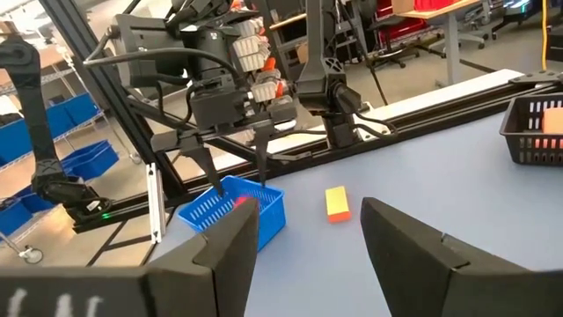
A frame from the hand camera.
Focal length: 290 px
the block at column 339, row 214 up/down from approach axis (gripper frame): Down 14.9 cm
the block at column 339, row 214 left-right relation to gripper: Right
